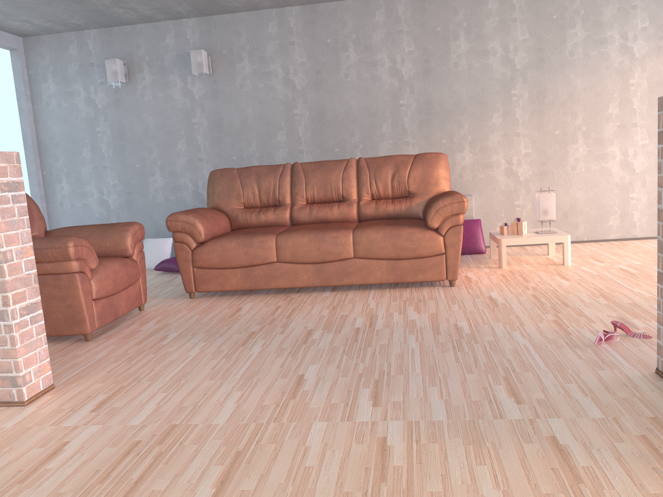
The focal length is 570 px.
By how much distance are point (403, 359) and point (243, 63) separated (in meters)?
4.06

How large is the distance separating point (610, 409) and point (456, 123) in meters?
3.98

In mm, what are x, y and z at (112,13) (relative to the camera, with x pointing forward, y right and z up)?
(5366, -2048, 2193)

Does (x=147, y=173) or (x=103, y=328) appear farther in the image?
(x=147, y=173)

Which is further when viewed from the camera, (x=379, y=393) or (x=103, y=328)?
(x=103, y=328)

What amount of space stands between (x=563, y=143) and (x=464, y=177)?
3.16 ft

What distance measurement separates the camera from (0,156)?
2340 millimetres

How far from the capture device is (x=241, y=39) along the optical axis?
5676mm

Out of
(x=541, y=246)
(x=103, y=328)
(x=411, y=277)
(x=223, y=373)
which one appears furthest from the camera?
(x=541, y=246)

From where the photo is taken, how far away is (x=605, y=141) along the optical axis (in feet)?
17.7

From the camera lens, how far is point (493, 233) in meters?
4.87

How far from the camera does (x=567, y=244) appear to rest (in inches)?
176

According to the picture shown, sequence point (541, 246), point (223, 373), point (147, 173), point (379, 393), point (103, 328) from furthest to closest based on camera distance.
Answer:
point (147, 173) > point (541, 246) > point (103, 328) > point (223, 373) > point (379, 393)

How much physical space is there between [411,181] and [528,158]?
60.8 inches

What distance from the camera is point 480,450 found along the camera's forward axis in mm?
1760

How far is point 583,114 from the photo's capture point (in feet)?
17.7

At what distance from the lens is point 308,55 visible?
18.4ft

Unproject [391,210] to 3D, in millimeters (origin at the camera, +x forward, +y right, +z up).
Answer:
(4574, 477, 302)

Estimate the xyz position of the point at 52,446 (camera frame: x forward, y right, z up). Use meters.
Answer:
(2.01, -0.97, -0.69)

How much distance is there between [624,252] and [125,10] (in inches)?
194

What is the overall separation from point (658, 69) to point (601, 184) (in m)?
1.13

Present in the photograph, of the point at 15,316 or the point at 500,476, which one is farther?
the point at 15,316

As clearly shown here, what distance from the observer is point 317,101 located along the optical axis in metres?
5.67
